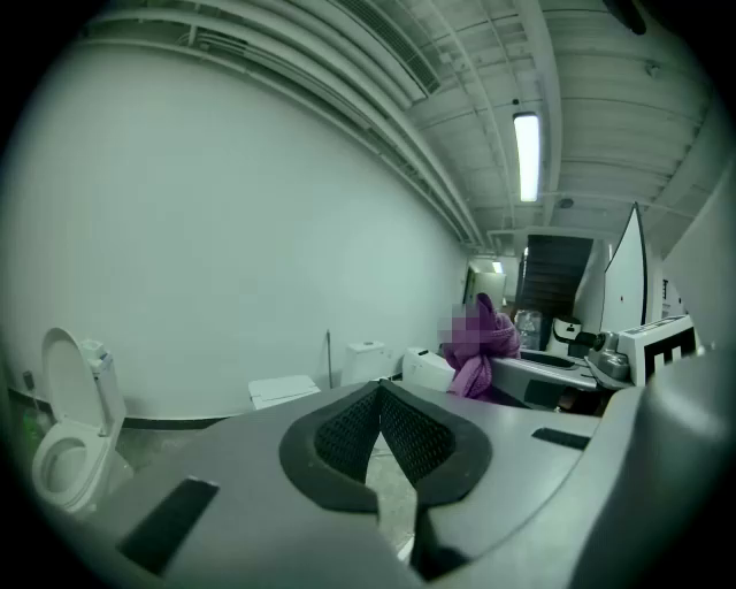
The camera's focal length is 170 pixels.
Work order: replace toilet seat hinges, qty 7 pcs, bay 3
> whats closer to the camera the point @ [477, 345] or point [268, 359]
The point @ [477, 345].
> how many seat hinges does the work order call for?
7 pcs
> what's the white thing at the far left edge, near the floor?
a toilet with its lid up
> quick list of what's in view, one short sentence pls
There are toilets, a person in purple, grey and black equipment, a whiteboard-like panel, ceiling pipes and a lit light.
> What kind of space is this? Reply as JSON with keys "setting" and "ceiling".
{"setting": "indoor room with plain pale walls", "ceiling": "exposed pipes and a lit light fixture"}
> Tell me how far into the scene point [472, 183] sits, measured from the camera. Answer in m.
Approx. 2.00 m.
